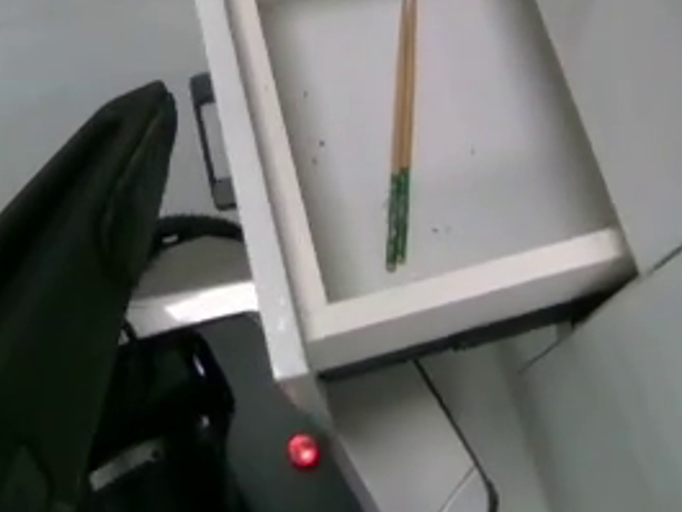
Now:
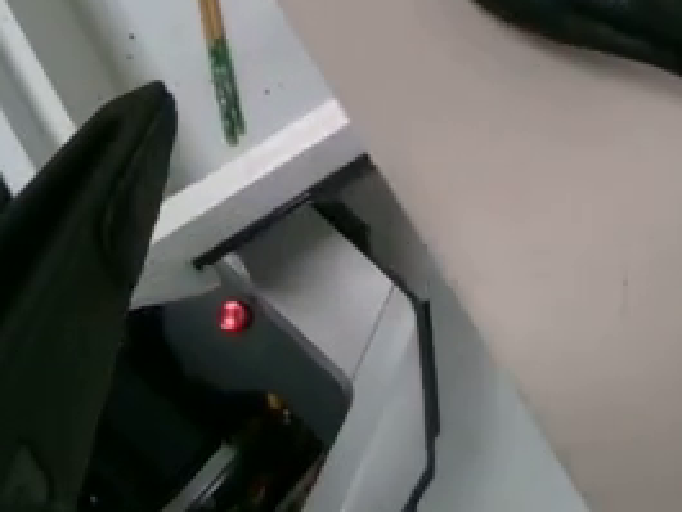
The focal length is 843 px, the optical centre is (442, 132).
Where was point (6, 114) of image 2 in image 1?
[262, 163]
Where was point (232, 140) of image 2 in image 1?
[391, 267]
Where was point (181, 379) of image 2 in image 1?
[215, 509]
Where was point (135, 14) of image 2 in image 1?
[330, 124]
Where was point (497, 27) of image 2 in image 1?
out of view
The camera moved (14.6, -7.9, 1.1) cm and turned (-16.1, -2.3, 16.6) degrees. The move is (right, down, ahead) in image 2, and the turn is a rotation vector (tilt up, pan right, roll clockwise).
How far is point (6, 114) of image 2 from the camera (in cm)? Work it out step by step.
Same point in image 1: (262, 163)
Lens distortion: small
Corrected for the turn = (262, 163) rotated by (16.1, 2.3, -16.6) degrees = (275, -27)
Shift in x = 275 - 6 = 269 px
Pixels from centre = 275 - 442 = -167 px
Depth = (focal length * move right - pixels from centre * move ahead) / shift = (843 * 14.6 - (-167) * 1.1) / 269 = (12307.8 - (-183.7)) / 269 = 12491.5 / 269 = 46.4 cm
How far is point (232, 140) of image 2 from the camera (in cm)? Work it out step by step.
Same point in image 1: (391, 267)
Lens distortion: small
Corrected for the turn = (391, 267) rotated by (16.1, 2.3, -16.6) degrees = (431, 36)
Shift in x = 431 - 232 = 199 px
Pixels from centre = 431 - 442 = -11 px
Depth = (focal length * move right - pixels from centre * move ahead) / shift = (843 * 14.6 - (-11) * 1.1) / 199 = (12307.8 - (-12.1)) / 199 = 12319.9 / 199 = 61.9 cm
